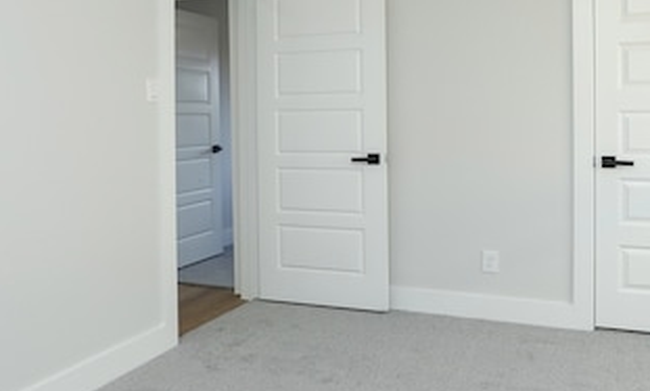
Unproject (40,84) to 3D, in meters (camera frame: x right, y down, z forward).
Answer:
(-1.12, -0.45, 2.31)

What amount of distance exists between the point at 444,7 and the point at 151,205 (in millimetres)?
1982

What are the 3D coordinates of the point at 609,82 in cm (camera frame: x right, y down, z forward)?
(154, -61, 294)

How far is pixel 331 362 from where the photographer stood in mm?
2862

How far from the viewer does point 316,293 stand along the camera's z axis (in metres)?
3.71

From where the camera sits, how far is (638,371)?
264cm

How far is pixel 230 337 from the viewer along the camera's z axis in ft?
10.6

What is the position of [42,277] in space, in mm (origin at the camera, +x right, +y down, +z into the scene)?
(-1106, 304, 2418)

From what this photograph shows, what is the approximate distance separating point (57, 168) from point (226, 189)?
10.2ft

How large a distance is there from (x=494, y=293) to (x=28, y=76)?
2625mm

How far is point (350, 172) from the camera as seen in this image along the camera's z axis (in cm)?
352

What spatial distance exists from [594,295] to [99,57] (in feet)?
9.19

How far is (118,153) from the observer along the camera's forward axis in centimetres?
271

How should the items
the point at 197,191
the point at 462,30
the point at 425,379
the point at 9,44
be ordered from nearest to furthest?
the point at 9,44 → the point at 425,379 → the point at 462,30 → the point at 197,191

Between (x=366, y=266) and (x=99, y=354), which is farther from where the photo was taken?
(x=366, y=266)

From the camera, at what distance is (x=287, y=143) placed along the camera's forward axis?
3661 mm

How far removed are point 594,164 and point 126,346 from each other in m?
2.54

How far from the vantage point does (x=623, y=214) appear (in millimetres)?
3025

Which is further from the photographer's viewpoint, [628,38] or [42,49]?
[628,38]

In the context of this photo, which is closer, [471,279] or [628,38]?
[628,38]

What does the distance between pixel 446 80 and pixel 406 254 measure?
1092 millimetres

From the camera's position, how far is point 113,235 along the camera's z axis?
2731 millimetres

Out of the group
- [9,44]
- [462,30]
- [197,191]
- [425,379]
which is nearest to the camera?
[9,44]
